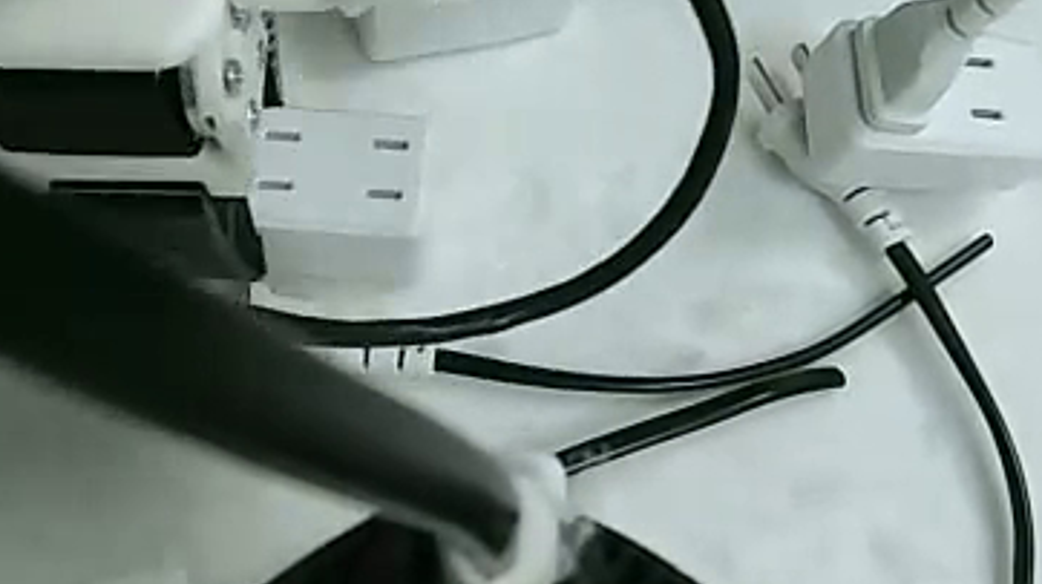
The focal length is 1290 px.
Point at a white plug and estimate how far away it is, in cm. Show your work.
Location: (913, 99)
Endpoints: (784, 158), (1039, 60)
Size in the image = √((1039 - 784)² + (158 - 60)²) = 273 px
Real size ≈ 5.7 cm
Depth = focal length × real size / size in the image = 1290 × 5.7 / 273 = 26.9 cm
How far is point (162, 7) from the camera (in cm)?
16.9
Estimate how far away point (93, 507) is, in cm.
25.0
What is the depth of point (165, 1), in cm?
17.0
